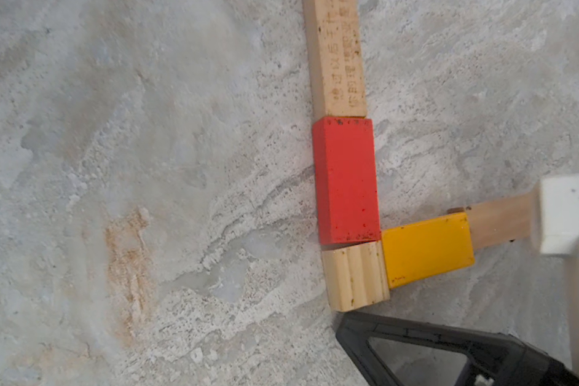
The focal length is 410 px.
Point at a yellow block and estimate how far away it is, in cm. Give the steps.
Location: (429, 247)
Edge pixels: (421, 222), (434, 274)
Size in the image = √((434 − 421)² + (274 − 222)²) = 54 px
Real size ≈ 2.8 cm
Depth = focal length × real size / size in the image = 410 × 2.8 / 54 = 21.3 cm
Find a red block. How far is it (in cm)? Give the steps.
Location: (343, 137)
Edge pixels: (315, 181), (376, 177)
Size in the image = √((376 − 315)² + (181 − 177)²) = 61 px
Real size ≈ 3.2 cm
Depth = focal length × real size / size in the image = 410 × 3.2 / 61 = 21.5 cm
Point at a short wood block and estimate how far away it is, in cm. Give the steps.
Location: (355, 268)
Edge pixels: (350, 246), (361, 306)
Size in the image = √((361 − 350)² + (306 − 246)²) = 61 px
Real size ≈ 2.9 cm
Depth = focal length × real size / size in the image = 410 × 2.9 / 61 = 19.5 cm
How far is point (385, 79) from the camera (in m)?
0.239
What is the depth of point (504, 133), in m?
0.271
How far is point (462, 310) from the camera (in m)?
0.252
